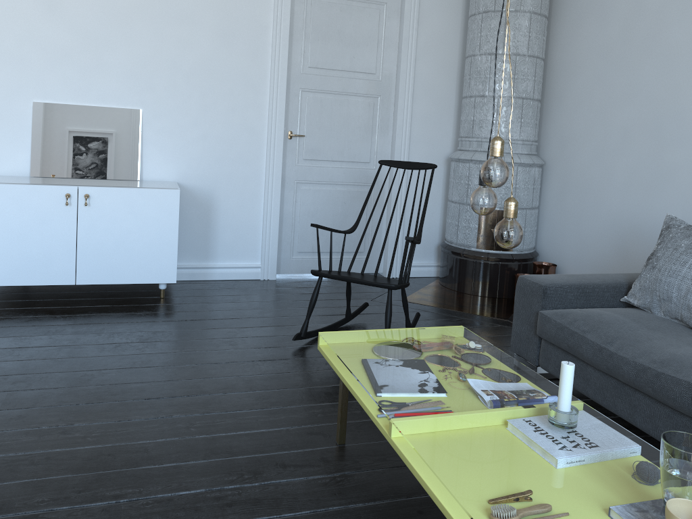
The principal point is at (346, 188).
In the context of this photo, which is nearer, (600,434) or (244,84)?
(244,84)

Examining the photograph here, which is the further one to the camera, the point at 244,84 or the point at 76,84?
the point at 244,84

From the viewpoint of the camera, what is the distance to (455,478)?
31.2 feet

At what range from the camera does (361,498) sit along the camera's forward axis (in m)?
1.86

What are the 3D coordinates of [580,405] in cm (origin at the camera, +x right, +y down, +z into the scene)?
(398, 369, 1011)

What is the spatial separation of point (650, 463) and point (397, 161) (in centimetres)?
877

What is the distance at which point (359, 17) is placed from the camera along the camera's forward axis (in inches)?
185

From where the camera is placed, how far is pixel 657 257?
2829 mm

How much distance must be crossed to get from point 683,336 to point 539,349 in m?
0.63

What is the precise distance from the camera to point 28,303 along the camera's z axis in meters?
3.63

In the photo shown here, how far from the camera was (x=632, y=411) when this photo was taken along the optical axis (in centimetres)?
230

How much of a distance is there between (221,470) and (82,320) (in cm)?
180

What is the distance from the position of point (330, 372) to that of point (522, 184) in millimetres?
2315

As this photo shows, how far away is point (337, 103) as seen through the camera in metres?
4.72

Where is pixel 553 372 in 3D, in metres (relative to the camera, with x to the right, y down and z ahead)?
(0.96, 0.85, 2.76)

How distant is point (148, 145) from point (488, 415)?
7.97 meters

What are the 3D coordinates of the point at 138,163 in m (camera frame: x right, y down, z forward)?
(-1.47, -0.17, 4.21)

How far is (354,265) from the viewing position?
490 cm

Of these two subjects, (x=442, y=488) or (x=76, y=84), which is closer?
(x=442, y=488)

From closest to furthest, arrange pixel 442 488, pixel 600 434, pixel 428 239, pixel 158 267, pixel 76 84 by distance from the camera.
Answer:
1. pixel 442 488
2. pixel 158 267
3. pixel 76 84
4. pixel 428 239
5. pixel 600 434

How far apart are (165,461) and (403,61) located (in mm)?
3552

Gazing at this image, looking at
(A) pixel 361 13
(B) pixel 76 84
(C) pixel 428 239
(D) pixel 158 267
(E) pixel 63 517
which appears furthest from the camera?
(C) pixel 428 239

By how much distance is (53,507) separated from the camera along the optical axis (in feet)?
5.64
